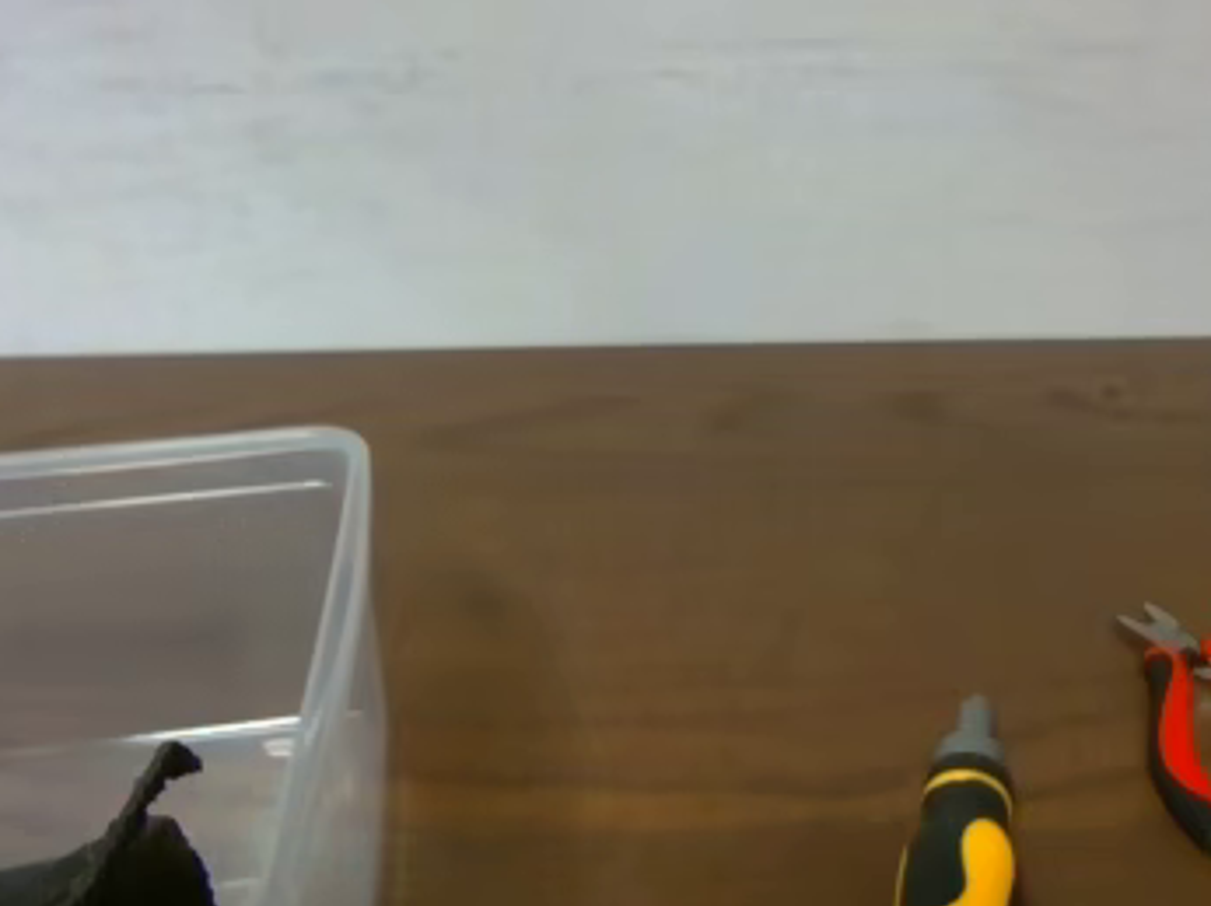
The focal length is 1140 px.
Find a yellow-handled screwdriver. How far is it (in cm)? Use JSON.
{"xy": [957, 862], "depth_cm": 27.3}
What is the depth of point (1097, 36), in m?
0.533
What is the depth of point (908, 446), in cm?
51.7
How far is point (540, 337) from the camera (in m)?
0.610
